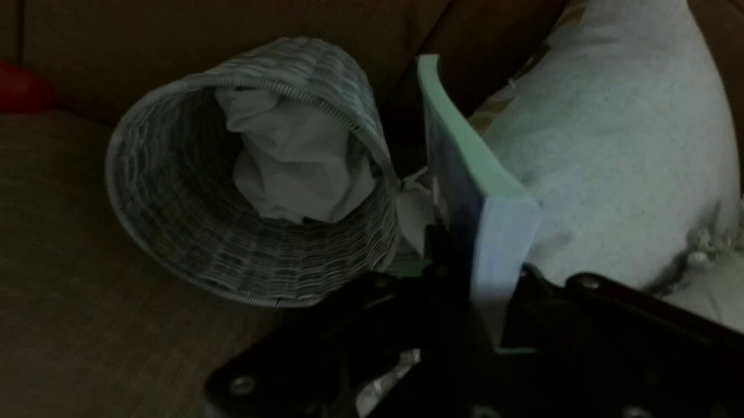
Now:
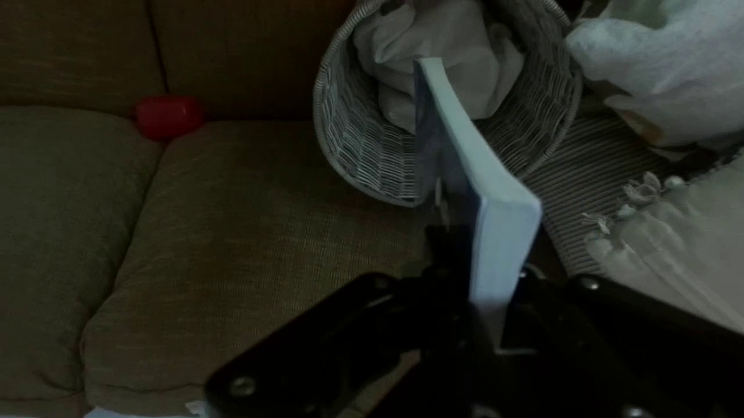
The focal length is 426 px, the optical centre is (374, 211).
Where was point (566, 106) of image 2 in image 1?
[387, 249]
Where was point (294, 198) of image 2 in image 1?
[100, 233]
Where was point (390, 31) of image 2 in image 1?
[249, 105]
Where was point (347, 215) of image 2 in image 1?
[152, 272]
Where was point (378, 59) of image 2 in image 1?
[229, 127]
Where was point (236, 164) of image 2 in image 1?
[54, 170]
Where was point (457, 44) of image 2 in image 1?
[314, 144]
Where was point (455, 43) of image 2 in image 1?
[313, 143]
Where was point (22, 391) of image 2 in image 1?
out of view
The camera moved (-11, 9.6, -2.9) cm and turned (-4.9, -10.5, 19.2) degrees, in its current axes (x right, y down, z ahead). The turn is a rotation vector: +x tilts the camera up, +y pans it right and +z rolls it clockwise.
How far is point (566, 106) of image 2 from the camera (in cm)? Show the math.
Match in image 1: (387, 249)
Lens distortion: small
Without the rotation = (387, 249) rotated by (4.9, 10.5, -19.2) degrees = (471, 194)
Parallax in x = 471 − 566 = -95 px
Pixels from centre = 471 − 374 = 97 px
Depth = (focal length × move right − pixels from centre × move ahead) / parallax = (426 × (-11) − 97 × (-2.9)) / (-95) = (-4686 − (-281.3)) / (-95) = -4404.7 / (-95) = 46.4 cm
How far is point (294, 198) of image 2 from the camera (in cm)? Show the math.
Match in image 1: (100, 233)
Lens distortion: small
Without the rotation = (100, 233) rotated by (4.9, 10.5, -19.2) degrees = (214, 265)
Parallax in x = 214 − 294 = -80 px
Pixels from centre = 214 − 374 = -160 px
Depth = (focal length × move right − pixels from centre × move ahead) / parallax = (426 × (-11) − (-160) × (-2.9)) / (-80) = (-4686 − 464) / (-80) = -5150 / (-80) = 64.4 cm
